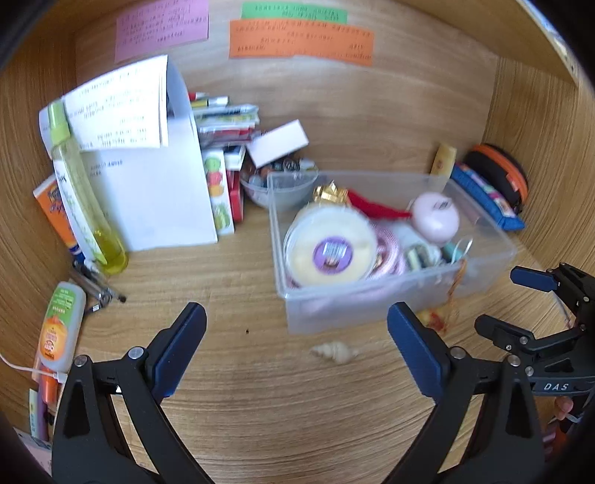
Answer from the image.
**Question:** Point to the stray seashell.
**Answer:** (336, 352)

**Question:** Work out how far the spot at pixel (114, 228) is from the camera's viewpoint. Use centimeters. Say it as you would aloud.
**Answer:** Twenty-two centimetres.

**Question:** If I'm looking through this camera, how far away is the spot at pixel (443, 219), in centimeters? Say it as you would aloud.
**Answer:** Twenty centimetres.

